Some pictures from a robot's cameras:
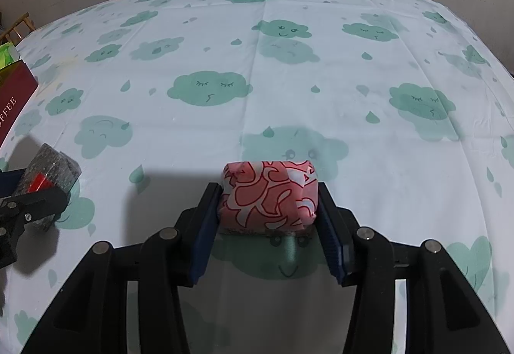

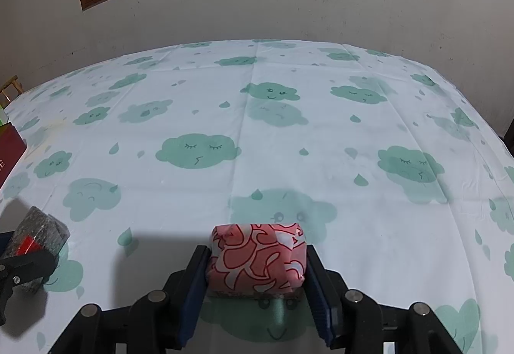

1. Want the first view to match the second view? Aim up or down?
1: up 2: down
1: up
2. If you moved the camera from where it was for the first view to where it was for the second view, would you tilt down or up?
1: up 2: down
1: up
